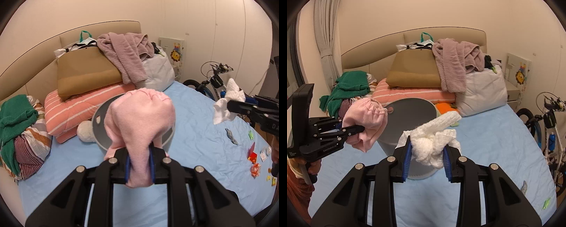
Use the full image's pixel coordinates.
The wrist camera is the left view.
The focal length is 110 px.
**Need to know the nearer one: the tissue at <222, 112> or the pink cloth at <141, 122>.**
pink cloth

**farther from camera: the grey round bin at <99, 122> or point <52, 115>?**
point <52, 115>

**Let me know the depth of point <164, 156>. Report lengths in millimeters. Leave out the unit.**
80

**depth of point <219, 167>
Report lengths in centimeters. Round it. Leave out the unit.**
38

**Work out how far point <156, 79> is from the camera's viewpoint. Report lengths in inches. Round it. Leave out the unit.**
28

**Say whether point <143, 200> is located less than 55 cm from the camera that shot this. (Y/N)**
Y

